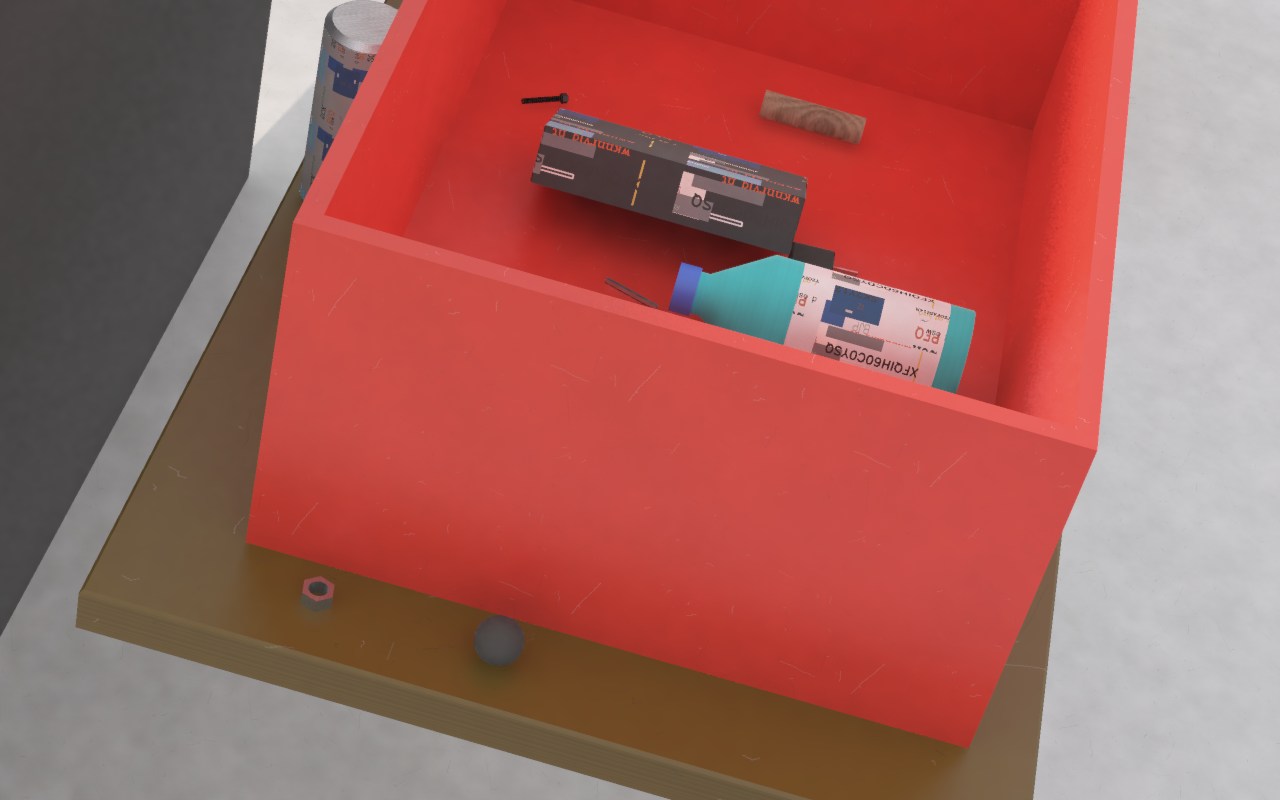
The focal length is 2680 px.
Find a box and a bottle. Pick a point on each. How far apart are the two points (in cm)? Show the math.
Box: pixel (670, 180), depth ≈ 163.4 cm
Bottle: pixel (833, 317), depth ≈ 156.6 cm
Difference across the image ≈ 12.8 cm
Depth difference = 163.4 − 156.6 = 6.8 cm
Distance = √(difference across the image² + depth difference²) = √(12.8² + 6.8²) = 14.5 cm
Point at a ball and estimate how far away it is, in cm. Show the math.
Position in the image: (499, 640)
Opposite edges: (474, 640), (524, 640)
Size in pixels = 524 − 474 = 50 px
Physical size ≈ 2.6 cm
Distance = focal length × physical size / size in pixels = 2680 × 2.6 / 50 = 139.4 cm
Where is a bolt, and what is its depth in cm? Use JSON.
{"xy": [559, 98], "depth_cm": 177.4}
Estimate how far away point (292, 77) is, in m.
2.87
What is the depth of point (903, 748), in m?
1.41
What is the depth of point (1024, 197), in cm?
180.0
